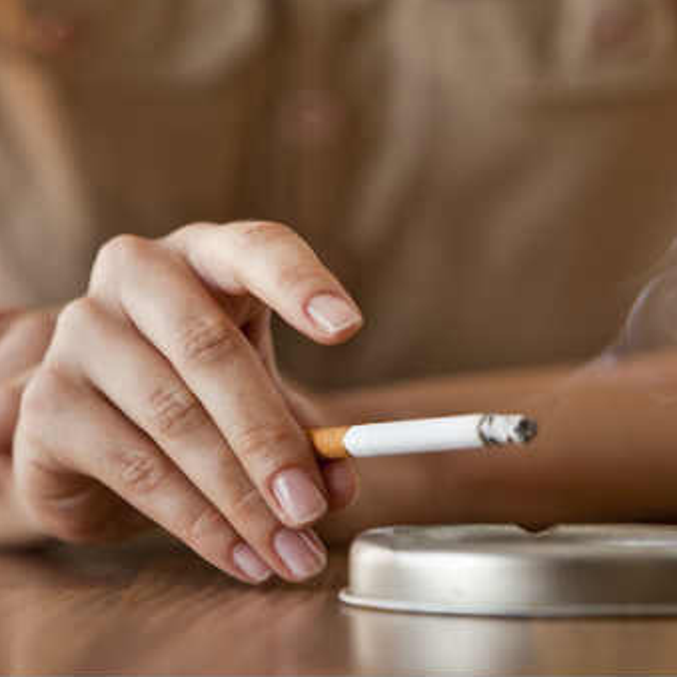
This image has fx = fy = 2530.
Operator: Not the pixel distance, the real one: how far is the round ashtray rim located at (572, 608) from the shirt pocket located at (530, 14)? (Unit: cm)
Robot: 60.8 cm
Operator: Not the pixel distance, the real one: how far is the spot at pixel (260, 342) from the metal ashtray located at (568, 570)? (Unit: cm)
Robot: 12.7 cm
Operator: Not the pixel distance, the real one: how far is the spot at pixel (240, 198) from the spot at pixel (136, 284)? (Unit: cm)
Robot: 44.3 cm
